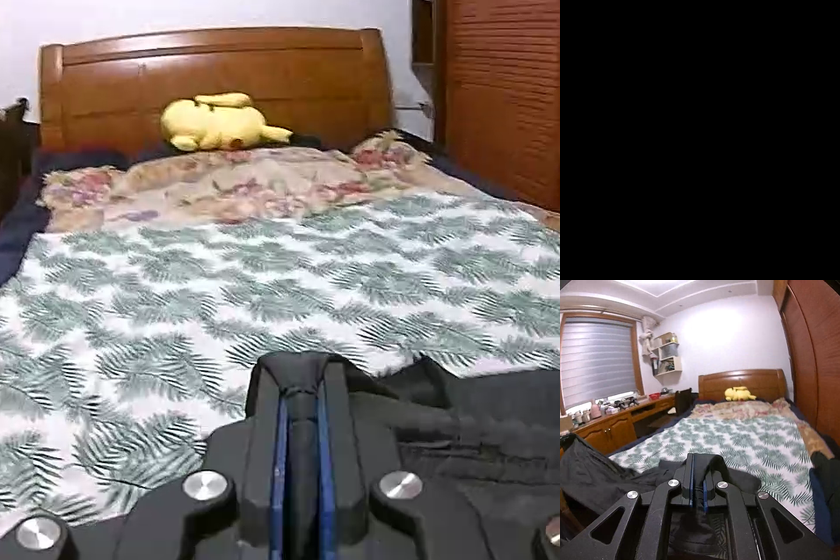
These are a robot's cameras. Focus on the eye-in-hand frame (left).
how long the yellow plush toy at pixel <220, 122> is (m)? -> 0.40 m
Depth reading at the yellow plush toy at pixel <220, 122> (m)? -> 1.94 m
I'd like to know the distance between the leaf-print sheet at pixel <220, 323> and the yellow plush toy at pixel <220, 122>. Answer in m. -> 1.22 m
